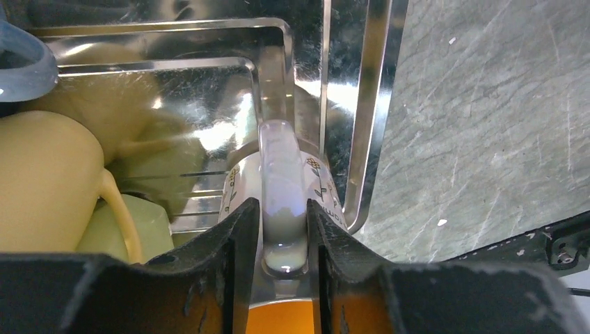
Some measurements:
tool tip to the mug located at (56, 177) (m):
0.12
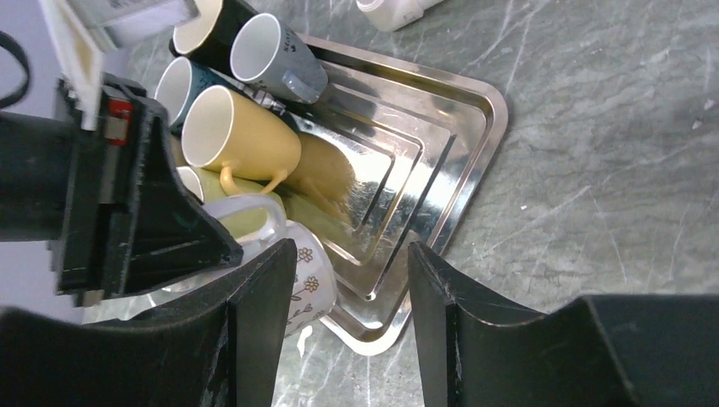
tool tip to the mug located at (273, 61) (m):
0.25
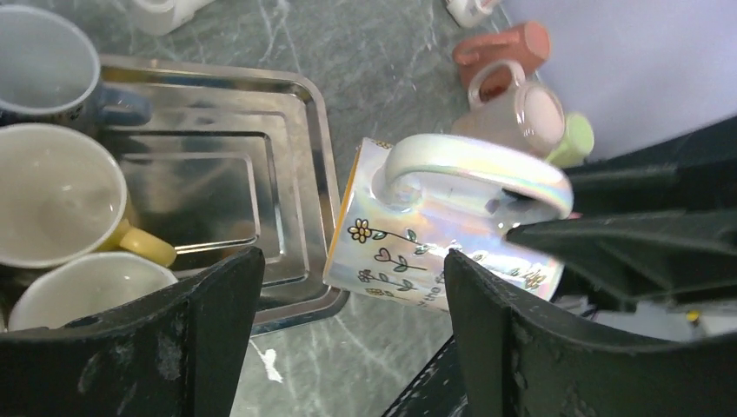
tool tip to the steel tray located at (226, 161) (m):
0.26
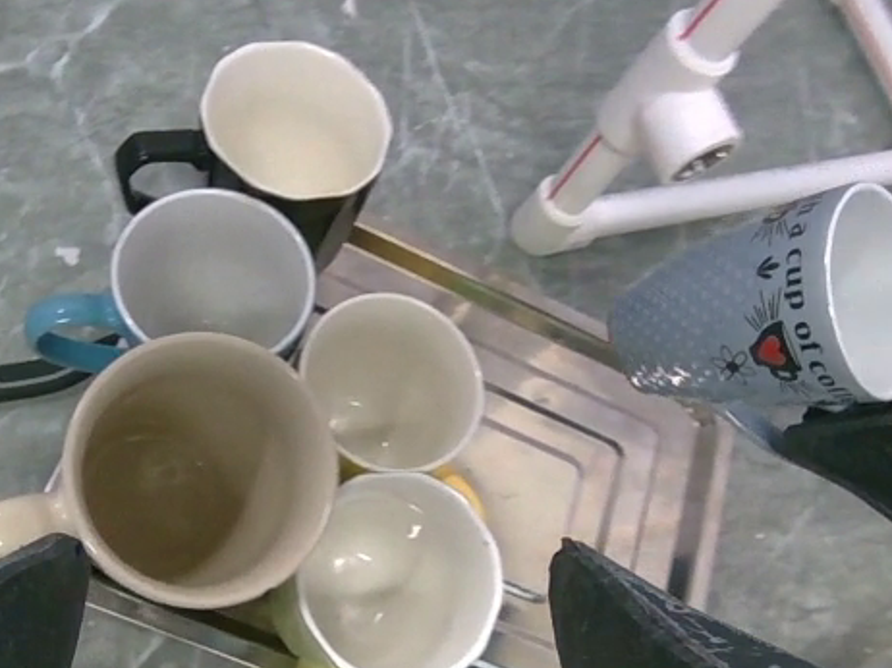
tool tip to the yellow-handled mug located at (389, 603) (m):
0.27
